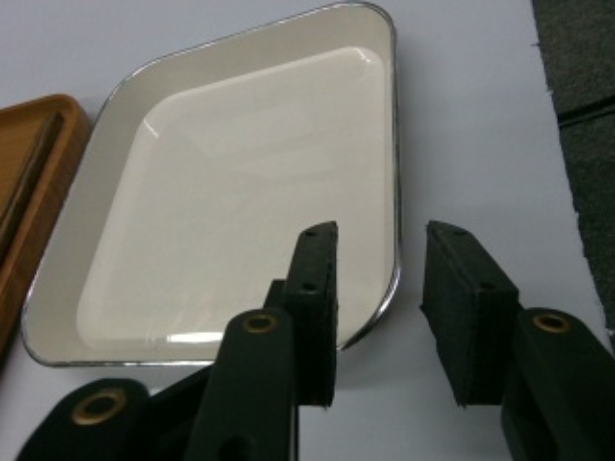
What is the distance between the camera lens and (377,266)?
0.136 metres

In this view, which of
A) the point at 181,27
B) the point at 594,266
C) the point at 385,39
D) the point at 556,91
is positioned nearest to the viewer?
the point at 385,39

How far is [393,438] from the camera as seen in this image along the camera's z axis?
113 mm

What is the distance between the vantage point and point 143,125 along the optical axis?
226 millimetres

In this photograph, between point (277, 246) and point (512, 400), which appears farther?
point (277, 246)

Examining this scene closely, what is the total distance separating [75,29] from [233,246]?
25.6cm

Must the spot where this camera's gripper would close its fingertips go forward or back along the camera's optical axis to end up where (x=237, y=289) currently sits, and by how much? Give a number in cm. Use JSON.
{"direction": "forward", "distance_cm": 4.5}

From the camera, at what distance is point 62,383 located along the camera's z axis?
0.567ft

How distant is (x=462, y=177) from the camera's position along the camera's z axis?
139 mm

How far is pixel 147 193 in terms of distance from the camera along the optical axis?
202 mm

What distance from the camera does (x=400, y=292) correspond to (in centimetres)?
13.0

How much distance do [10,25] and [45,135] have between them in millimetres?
195

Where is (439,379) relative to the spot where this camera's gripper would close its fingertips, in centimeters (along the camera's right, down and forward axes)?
(1.8, 3.6, 0.4)

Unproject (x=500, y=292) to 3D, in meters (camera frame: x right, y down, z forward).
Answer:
(0.033, 0.011, 0.068)

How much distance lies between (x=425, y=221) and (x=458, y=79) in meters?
0.063

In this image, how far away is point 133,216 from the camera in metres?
0.198

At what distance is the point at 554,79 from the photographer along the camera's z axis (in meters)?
0.825

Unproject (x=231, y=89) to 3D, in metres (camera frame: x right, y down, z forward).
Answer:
(-0.037, -0.070, 0.211)

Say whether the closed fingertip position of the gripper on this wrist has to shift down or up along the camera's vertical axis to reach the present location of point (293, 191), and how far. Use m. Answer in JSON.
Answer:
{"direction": "up", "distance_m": 0.022}

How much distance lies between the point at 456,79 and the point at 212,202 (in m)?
0.111

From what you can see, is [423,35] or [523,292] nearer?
[523,292]

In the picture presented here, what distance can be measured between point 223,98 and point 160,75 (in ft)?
0.119

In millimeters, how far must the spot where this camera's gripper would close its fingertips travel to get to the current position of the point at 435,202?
40

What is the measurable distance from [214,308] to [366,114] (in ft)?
0.313

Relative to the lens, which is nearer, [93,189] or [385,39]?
[385,39]

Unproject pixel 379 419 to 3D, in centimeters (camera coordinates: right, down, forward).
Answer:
(2.1, 5.4, 11.7)

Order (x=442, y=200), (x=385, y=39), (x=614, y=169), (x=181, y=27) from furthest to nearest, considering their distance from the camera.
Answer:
(x=614, y=169)
(x=181, y=27)
(x=385, y=39)
(x=442, y=200)
